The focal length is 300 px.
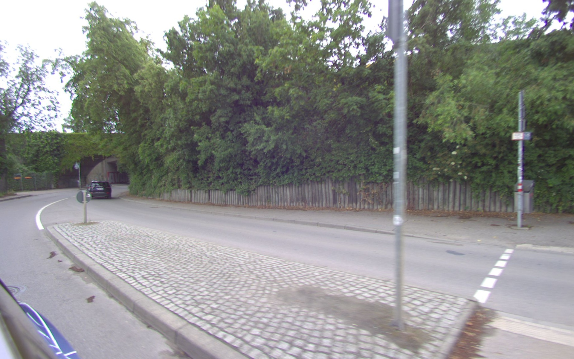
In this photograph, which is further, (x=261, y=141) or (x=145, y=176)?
(x=145, y=176)

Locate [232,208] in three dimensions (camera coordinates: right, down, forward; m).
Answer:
(-2.47, 1.43, 14.59)

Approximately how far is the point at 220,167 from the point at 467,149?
11.5 meters

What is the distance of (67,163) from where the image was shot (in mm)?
43779

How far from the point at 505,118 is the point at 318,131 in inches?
343

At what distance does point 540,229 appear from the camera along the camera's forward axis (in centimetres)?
766

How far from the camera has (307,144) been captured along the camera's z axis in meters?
12.7

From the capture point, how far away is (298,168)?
13.2 meters

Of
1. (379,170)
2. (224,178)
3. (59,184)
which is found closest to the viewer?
(379,170)

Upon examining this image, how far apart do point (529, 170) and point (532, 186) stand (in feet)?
6.35

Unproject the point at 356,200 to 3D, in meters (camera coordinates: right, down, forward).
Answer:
(3.01, 0.88, 12.12)

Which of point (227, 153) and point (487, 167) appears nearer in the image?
point (487, 167)

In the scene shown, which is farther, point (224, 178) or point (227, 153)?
point (224, 178)

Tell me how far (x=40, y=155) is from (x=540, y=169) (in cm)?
5416

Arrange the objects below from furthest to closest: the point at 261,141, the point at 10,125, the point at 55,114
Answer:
the point at 55,114
the point at 10,125
the point at 261,141

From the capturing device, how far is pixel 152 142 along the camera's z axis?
880 inches

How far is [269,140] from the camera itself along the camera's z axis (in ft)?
42.1

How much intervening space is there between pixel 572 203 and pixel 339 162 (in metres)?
7.29

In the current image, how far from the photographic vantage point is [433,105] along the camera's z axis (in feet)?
33.2

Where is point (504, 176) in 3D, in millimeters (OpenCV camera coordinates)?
(7220, -46, 9690)

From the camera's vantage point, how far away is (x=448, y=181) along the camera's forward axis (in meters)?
10.5

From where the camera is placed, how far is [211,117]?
53.5 feet

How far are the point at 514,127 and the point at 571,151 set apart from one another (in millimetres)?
1824
